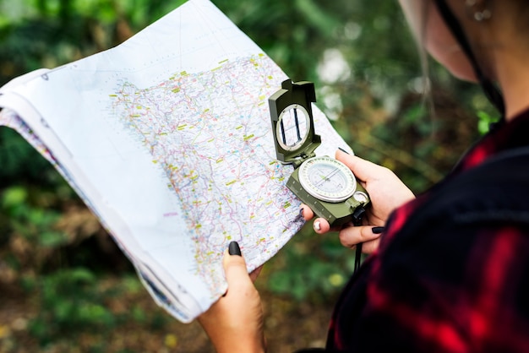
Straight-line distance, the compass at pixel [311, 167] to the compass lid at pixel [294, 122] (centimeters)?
About 4.4 centimetres apart.
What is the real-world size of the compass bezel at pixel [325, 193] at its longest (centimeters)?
4.7 centimetres or so.
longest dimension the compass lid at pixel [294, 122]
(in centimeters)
7.1 centimetres, roughly.
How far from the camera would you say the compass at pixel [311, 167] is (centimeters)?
It's about 61.9 centimetres away.
